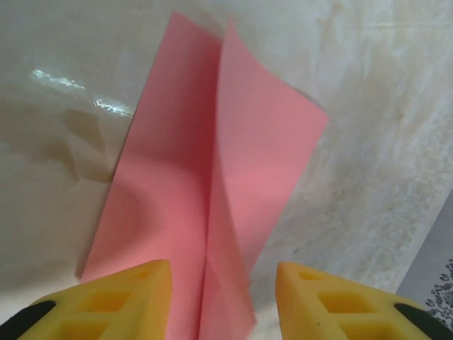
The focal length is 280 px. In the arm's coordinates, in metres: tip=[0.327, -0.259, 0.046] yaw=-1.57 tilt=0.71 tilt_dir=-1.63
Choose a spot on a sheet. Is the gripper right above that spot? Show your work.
Sheet: pixel (177, 177)
Going straight down, the gripper lands at: (174, 227)
Gap right in the image ~ 0.003 m
Gap up in the image ~ 0.022 m
Image right, in the arm's axes = (cos(yaw), sin(yaw)) = (cos(-1.57), sin(-1.57)) = (0.001, -1.000)
Image up, in the arm's axes = (-sin(yaw), cos(yaw)) = (1.000, 0.001)
Move = gap right * image right + gap up * image up = 0.003 * (0.001, -1.000) + 0.022 * (1.000, 0.001) = (0.022, -0.003) m
Goal = tip + move = (0.327, -0.259) + (0.022, -0.003) = (0.349, -0.262) m
Length of the move = sqrt(0.022**2 + (-0.003)**2) = 0.022 m
Lined up (within 0.02 m)? 0.022 >= 0.02, so no
